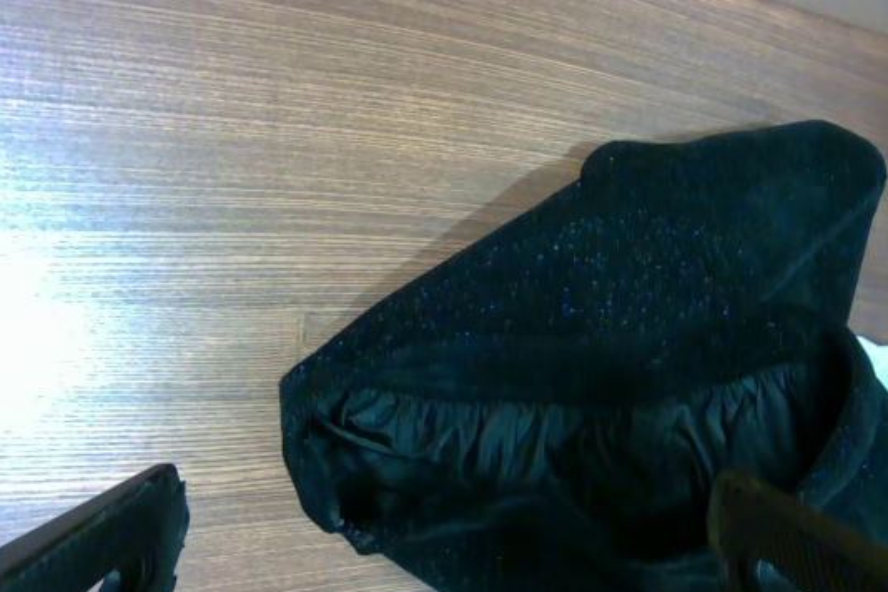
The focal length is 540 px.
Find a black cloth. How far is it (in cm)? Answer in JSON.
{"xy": [619, 356], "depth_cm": 32.5}
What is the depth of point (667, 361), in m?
0.327
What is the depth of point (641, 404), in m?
0.322
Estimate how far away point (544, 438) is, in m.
0.318
